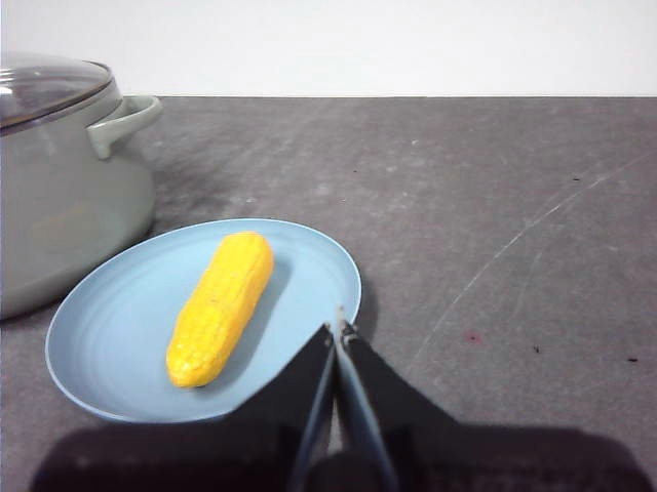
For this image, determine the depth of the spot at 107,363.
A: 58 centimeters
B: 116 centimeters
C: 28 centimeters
C
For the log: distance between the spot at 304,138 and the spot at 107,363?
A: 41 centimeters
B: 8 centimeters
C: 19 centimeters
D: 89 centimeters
A
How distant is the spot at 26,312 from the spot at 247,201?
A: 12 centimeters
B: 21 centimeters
B
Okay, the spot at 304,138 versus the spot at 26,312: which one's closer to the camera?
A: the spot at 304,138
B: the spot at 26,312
B
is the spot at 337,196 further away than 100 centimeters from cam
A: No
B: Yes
A
